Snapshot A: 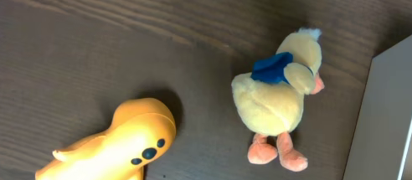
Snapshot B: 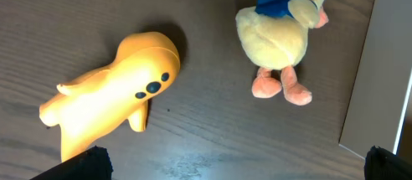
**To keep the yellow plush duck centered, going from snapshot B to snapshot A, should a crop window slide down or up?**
down

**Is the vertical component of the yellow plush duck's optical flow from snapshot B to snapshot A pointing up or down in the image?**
down

